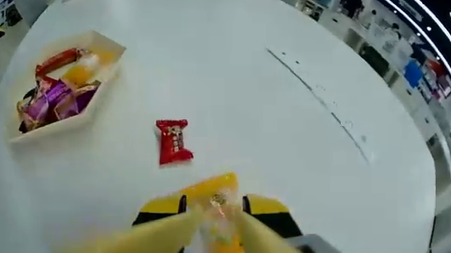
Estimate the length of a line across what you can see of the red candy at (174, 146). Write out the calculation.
Actual size ≈ 4.1 cm
Endpoints: (172, 119), (176, 163)
Size in the image = √((176 - 172)² + (163 - 119)²) = 44 px
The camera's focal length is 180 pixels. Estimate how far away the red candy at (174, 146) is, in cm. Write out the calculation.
Distance from the camera = focal length · actual size / size in the image = 180 · 4.1 / 44 = 16.8 cm
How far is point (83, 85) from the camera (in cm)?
16.0
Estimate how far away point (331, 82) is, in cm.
31.0
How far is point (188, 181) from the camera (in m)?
0.15
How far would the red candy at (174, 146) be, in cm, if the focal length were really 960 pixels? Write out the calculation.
Distance from the camera = focal length · actual size / size in the image = 960 · 4.1 / 44 = 89.5 cm
